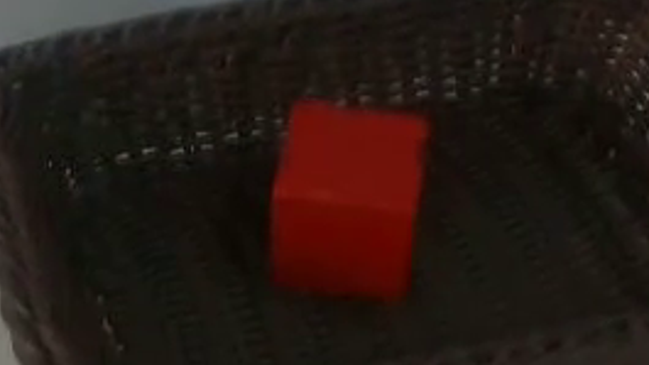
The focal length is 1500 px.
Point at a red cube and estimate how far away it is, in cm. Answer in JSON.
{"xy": [348, 184], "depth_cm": 52.0}
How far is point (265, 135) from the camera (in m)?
0.599
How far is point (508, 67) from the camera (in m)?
0.612
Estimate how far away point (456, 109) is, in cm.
61.6
